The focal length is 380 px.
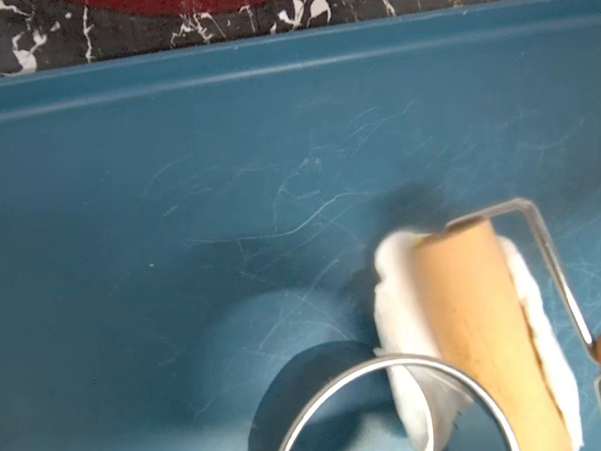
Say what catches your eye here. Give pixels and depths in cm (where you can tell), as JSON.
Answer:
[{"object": "ring cutter", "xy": [408, 361]}, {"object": "wooden roller", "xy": [490, 349], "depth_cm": 14.3}, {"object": "blue tray", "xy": [94, 188], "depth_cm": 14.7}, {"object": "dough", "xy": [393, 307], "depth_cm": 15.5}]

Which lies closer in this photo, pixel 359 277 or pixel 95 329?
pixel 95 329

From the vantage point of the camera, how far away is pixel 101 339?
0.139m

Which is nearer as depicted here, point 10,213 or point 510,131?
point 10,213

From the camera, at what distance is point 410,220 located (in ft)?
0.562

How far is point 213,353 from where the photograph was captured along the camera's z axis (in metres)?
0.147

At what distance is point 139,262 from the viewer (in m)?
0.146

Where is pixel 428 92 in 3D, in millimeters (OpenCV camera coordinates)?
(57, -55, 182)

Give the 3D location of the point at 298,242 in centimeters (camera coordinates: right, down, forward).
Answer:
(-0.1, 0.7, 16.0)

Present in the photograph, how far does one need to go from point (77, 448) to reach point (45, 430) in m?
0.013

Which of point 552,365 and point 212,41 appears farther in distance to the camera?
point 212,41

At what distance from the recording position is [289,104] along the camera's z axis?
0.168 m

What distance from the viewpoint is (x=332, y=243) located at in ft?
0.534

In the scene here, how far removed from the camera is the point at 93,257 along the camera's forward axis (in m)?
0.143

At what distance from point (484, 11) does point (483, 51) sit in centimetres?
1.6

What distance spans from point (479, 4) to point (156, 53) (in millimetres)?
142

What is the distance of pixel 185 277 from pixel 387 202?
0.091 m

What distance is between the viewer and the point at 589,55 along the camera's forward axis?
7.95 inches
